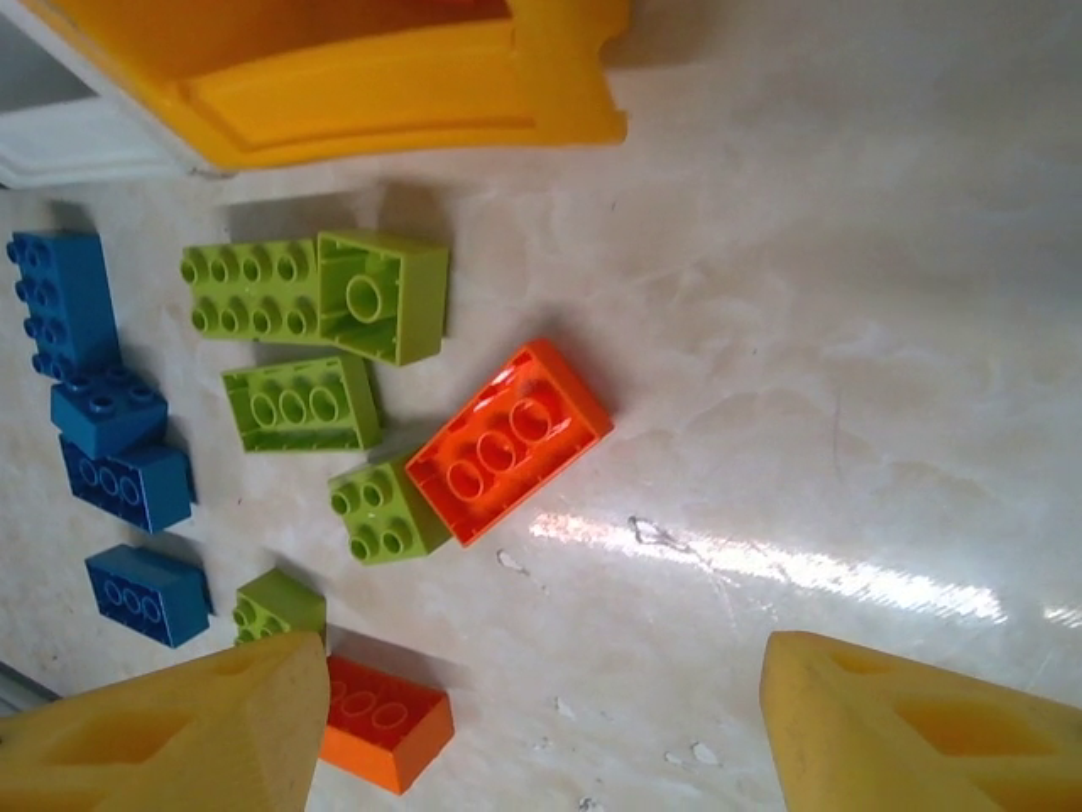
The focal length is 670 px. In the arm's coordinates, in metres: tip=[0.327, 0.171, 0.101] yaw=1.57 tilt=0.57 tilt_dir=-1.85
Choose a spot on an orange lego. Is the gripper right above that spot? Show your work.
Orange lego: at (535, 418)
Spot straight below the gripper: (731, 461)
Gap right in the image ≈ -0.053 m
Gap up in the image ≈ 0.005 m
Image right, in the arm's axes = (cos(yaw), sin(yaw)) = (cos(1.57), sin(1.57)) = (0.001, 1.000)
Image up, in the arm's axes = (-sin(yaw), cos(yaw)) = (-1.000, 0.001)
Move = gap right × image right + gap up × image up = -0.053 × (0.001, 1.000) + 0.005 × (-1.000, 0.001) = (-0.005, -0.053) m
Goal = tip + move = (0.327, 0.171) + (-0.005, -0.053) = (0.322, 0.118) m
Length of the move = √((-0.005)² + (-0.053)²) = 0.053 m
Lined up (within 0.02 m)? 0.053 ≥ 0.02, so no
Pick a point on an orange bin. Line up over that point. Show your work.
Orange bin: at (264, 83)
Spot straight below the gripper: (731, 461)
Gap right in the image ≈ -0.099 m
Gap up in the image ≈ 0.088 m
Image right, in the arm's axes = (cos(yaw), sin(yaw)) = (cos(1.57), sin(1.57)) = (0.001, 1.000)
Image up, in the arm's axes = (-sin(yaw), cos(yaw)) = (-1.000, 0.001)
Move = gap right × image right + gap up × image up = -0.099 × (0.001, 1.000) + 0.088 × (-1.000, 0.001) = (-0.088, -0.099) m
Goal = tip + move = (0.327, 0.171) + (-0.088, -0.099) = (0.239, 0.072) m
Length of the move = √((-0.088)² + (-0.099)²) = 0.132 m
Lined up to begin with (within 0.02 m)? 0.132 ≥ 0.02, so no
